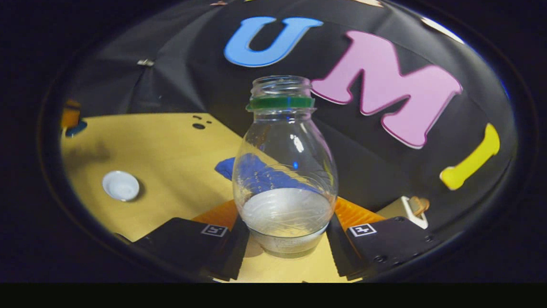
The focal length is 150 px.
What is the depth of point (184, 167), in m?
0.340
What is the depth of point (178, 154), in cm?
36.6
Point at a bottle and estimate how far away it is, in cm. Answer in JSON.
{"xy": [285, 173], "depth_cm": 7.8}
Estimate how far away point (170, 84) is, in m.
0.479
